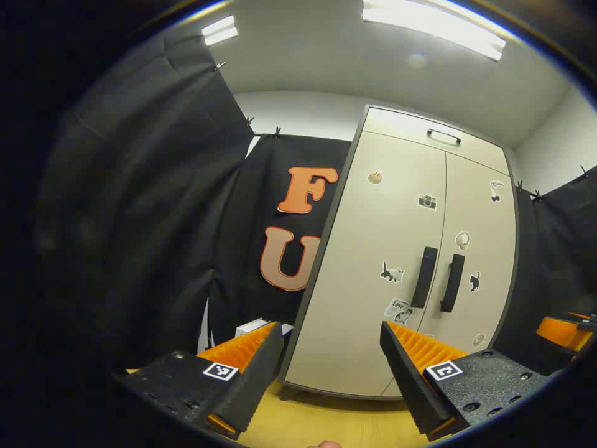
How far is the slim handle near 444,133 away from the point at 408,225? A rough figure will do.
38 cm
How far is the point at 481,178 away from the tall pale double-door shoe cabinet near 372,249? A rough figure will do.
40 cm
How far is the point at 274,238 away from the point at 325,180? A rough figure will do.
44 cm
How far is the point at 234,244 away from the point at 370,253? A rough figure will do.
83 cm
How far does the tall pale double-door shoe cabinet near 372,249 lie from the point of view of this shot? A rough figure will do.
40 cm
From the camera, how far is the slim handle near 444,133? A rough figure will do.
43 cm
